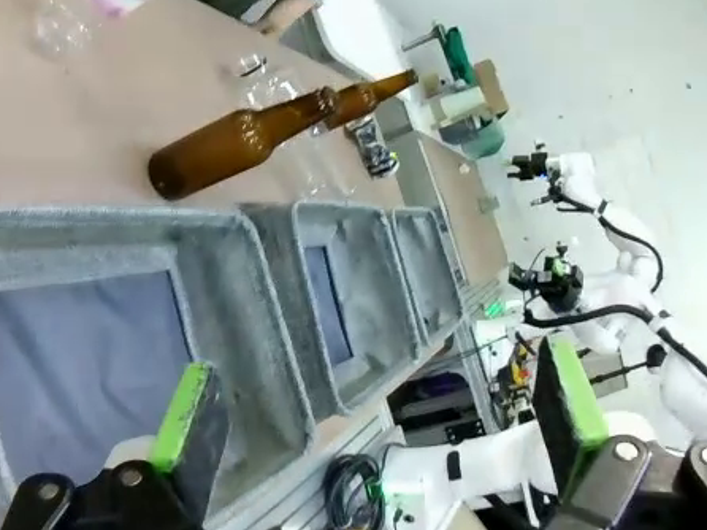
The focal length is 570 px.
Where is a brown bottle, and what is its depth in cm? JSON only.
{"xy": [235, 143], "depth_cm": 49.0}
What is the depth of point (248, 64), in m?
0.777
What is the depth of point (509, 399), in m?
2.027
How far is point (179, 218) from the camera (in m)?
0.437
